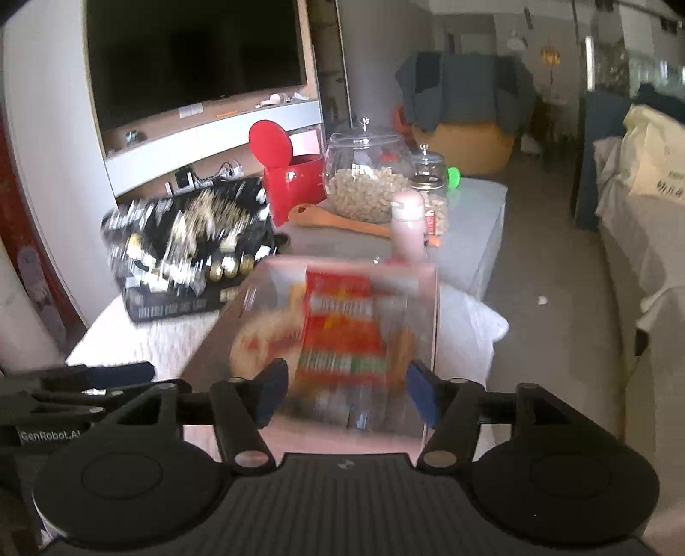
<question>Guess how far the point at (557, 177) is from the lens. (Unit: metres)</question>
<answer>approx. 2.422 m</answer>
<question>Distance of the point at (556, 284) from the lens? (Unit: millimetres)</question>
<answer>approx. 1212 mm</answer>
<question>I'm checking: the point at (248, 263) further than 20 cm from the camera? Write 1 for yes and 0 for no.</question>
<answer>1</answer>
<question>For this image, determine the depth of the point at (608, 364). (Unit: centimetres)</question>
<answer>approx. 81.1 cm</answer>
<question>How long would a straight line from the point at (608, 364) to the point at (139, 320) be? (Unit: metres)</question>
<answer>approx. 1.285 m</answer>
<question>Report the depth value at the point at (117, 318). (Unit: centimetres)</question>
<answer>approx. 40.9 cm</answer>
